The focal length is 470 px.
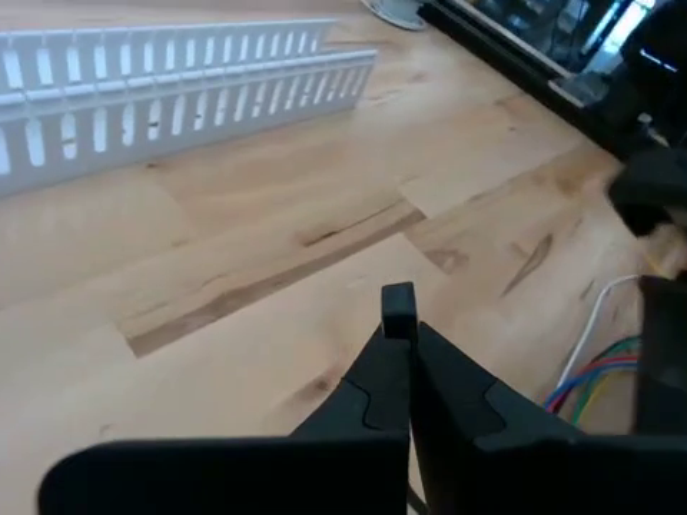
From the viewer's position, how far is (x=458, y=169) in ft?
1.208

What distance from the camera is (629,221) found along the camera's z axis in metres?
0.195

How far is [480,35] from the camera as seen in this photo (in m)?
0.583

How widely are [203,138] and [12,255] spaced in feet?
0.400

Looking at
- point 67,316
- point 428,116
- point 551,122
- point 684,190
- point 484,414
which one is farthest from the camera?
point 551,122

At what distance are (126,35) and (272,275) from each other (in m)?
0.159

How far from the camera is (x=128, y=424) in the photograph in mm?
166

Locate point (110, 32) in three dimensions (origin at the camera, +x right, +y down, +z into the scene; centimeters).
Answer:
(-12.4, -12.0, 25.3)

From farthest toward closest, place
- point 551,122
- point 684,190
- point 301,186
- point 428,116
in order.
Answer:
point 551,122 → point 428,116 → point 301,186 → point 684,190

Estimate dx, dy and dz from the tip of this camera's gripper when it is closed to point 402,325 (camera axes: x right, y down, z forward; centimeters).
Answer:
(-0.3, -0.6, -1.3)

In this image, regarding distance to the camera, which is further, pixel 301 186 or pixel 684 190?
pixel 301 186

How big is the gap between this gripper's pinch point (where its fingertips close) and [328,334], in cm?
11.4

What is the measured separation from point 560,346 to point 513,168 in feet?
0.628

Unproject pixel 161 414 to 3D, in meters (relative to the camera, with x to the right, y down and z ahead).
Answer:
(-0.067, 0.057, 0.172)

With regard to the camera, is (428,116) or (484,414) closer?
(484,414)

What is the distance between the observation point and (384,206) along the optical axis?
0.994 feet

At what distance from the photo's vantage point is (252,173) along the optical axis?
28.1 cm

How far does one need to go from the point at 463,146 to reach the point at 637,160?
0.224m

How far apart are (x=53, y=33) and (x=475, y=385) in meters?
0.264

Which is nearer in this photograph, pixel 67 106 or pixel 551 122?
pixel 67 106

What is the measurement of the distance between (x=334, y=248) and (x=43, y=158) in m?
0.144

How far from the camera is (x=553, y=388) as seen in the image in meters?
0.242

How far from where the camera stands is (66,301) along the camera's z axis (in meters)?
0.190

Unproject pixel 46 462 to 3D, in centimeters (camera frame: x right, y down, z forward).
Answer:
(-9.5, 6.6, 15.1)

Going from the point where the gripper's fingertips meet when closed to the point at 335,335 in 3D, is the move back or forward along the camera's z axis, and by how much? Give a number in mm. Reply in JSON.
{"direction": "forward", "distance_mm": 112}

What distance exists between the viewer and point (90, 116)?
218 millimetres

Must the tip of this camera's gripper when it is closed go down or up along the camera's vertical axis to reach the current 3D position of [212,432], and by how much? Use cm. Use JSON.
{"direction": "down", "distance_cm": 4.5}
